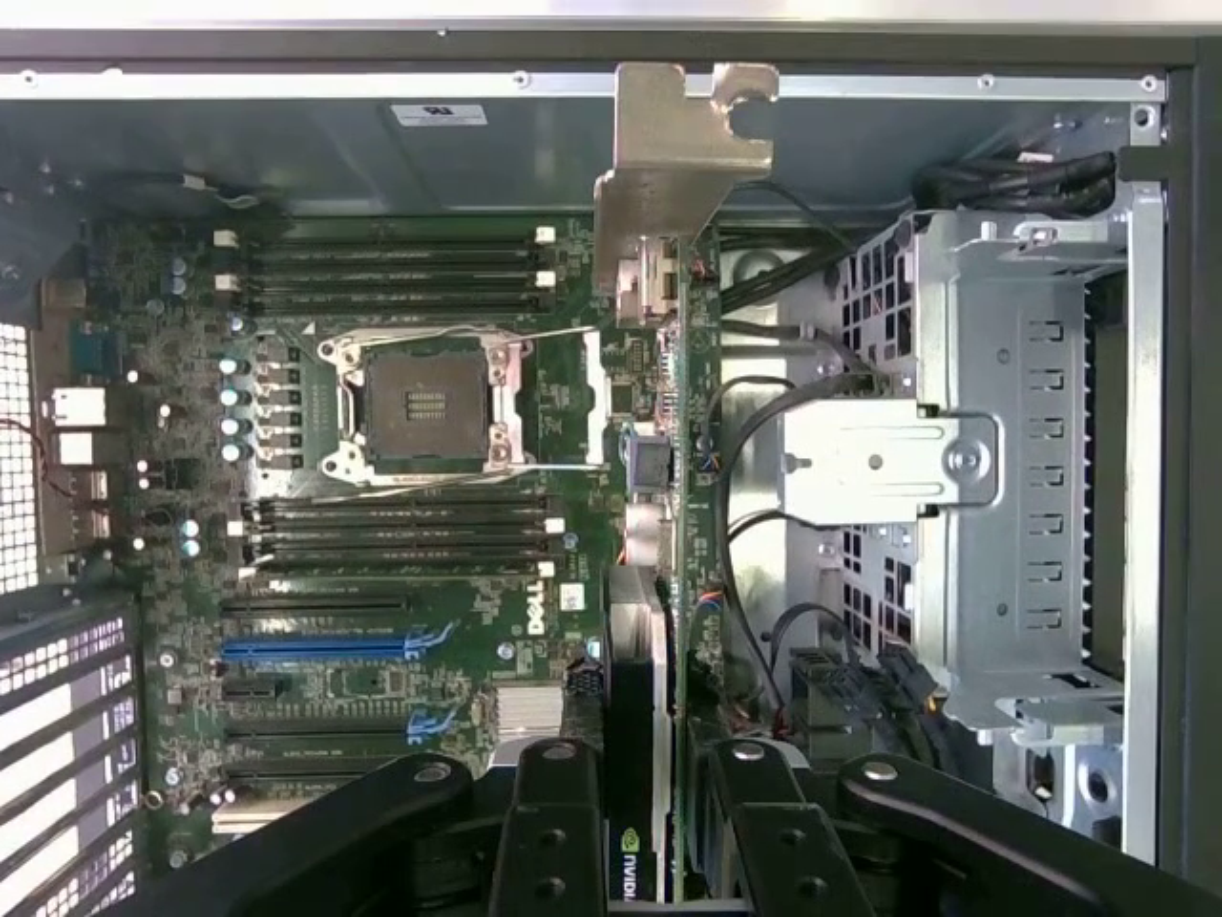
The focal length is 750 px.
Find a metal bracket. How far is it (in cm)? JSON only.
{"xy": [867, 459], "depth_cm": 29.1}
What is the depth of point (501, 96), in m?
0.217
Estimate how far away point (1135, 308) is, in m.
0.228
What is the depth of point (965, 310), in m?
0.291
